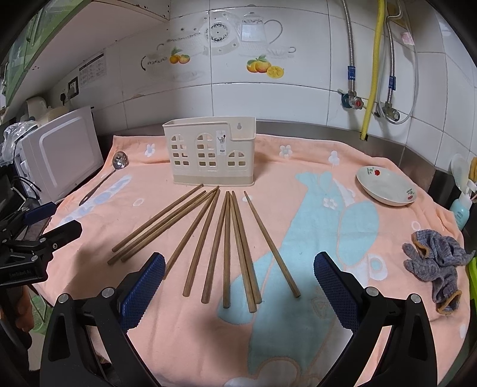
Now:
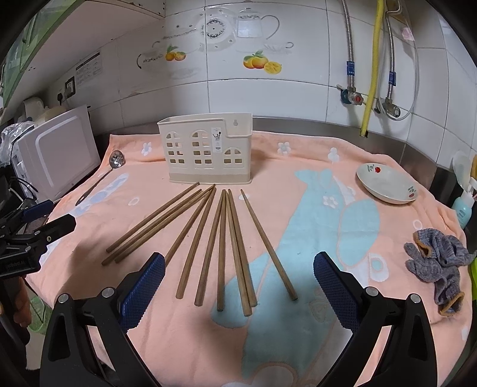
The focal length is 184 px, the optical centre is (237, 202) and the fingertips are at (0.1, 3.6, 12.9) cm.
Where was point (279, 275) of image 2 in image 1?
[282, 274]
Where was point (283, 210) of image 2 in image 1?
[285, 212]
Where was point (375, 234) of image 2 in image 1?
[374, 235]
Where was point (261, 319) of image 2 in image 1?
[265, 316]
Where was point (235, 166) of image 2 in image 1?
[238, 169]
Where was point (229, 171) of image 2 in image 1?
[233, 173]
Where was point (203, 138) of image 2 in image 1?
[208, 141]
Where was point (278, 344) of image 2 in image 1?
[282, 340]
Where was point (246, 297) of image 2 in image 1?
[251, 294]
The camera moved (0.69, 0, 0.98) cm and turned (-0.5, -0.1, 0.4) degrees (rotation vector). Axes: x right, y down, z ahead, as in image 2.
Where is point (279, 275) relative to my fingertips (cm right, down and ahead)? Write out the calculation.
In image 1: (282, 274)
Lens distortion: small
Corrected for the turn = (282, 274) rotated by (0.5, 0.1, -0.4) degrees = (283, 272)
Shift in x = 283 - 279 = 4 px, too small to triangulate
Depth: about 21.4 cm
Right of the camera: about 5.3 cm
Down from the camera: about 9.2 cm
Offset = (right, down, depth) - fingertips = (5.3, 9.2, 21.4) - (0.1, 3.6, 12.9) = (5.2, 5.6, 8.5) cm
Would closing now pinch that exact spot? no
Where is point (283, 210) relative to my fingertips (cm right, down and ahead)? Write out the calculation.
In image 1: (285, 212)
Lens distortion: small
Corrected for the turn = (285, 212) rotated by (0.5, 0.1, -0.4) degrees = (285, 210)
Shift in x = 285 - 283 = 2 px, too small to triangulate
Depth: about 31.9 cm
Right of the camera = (x - centre x) * depth / focal length = (283 - 237) * 31.9 / 184 = 8.0 cm
Down from the camera = (y - centre y) * depth / focal length = (210 - 202) * 31.9 / 184 = 1.4 cm
Offset = (right, down, depth) - fingertips = (8.0, 1.4, 31.9) - (0.1, 3.6, 12.9) = (7.9, -2.2, 19.0) cm
Would closing now pinch that exact spot? no
